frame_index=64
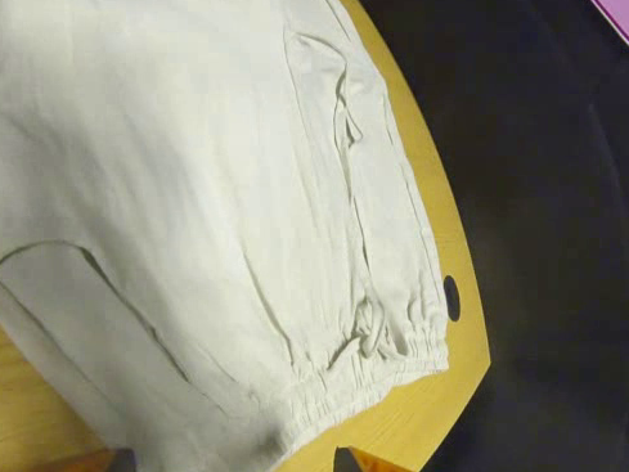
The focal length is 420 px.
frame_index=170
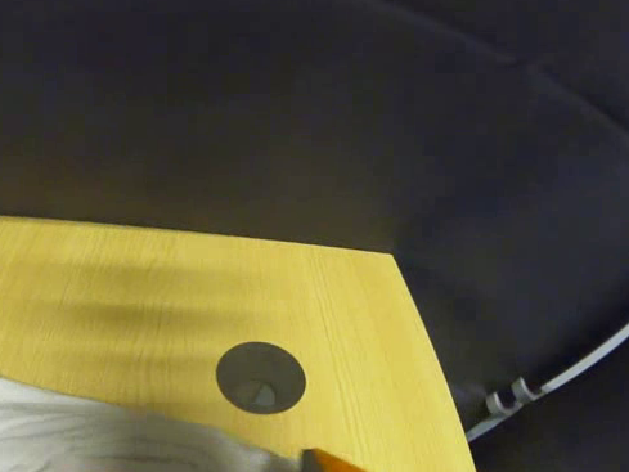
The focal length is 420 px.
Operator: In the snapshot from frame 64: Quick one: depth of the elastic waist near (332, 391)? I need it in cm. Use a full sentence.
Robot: By my estimate, the elastic waist near (332, 391) is 19.2cm from the camera.
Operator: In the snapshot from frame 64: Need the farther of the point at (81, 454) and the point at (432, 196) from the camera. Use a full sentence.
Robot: Comparing the point at (432, 196) and the point at (81, 454), the more distant object is the point at (432, 196).
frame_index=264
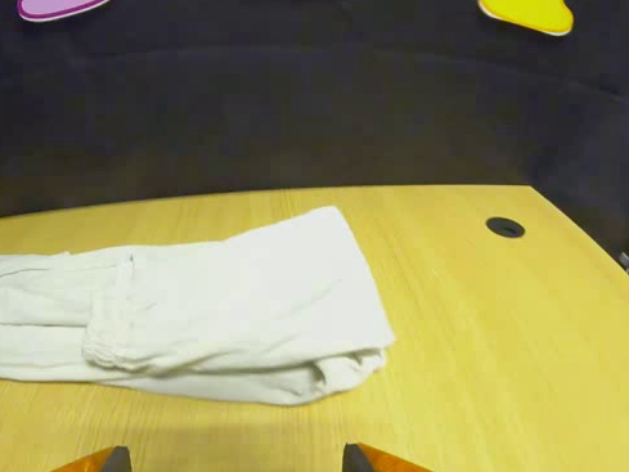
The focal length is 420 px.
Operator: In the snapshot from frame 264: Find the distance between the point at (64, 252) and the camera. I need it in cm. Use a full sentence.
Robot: The z-distance from the camera to the point at (64, 252) is 46.3cm.
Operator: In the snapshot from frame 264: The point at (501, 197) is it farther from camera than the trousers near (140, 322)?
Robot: yes
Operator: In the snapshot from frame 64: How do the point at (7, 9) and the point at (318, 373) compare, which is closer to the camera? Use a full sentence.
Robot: Comparing the point at (7, 9) and the point at (318, 373), the smaller distance from the camera belongs to the point at (7, 9).
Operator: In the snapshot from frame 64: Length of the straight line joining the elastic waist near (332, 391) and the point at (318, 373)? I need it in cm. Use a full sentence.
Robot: The direct distance between the elastic waist near (332, 391) and the point at (318, 373) works out to 1.5cm.
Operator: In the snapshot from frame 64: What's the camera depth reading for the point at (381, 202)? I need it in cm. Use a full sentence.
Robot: By my estimate, the point at (381, 202) is 31.2cm from the camera.
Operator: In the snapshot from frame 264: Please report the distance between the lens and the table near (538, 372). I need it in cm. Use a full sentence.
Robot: The camera sees the table near (538, 372) at a depth of 31.6cm.
